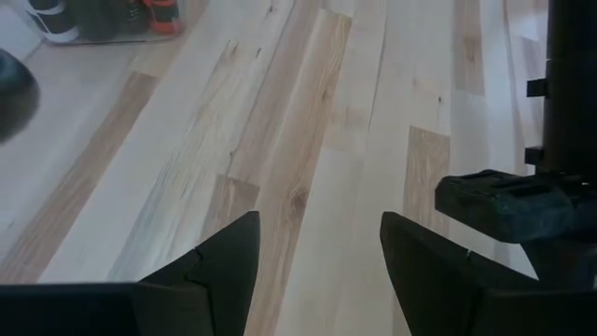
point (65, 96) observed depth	0.283m
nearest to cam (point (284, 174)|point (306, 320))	Point (306, 320)
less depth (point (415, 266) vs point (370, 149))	Point (415, 266)
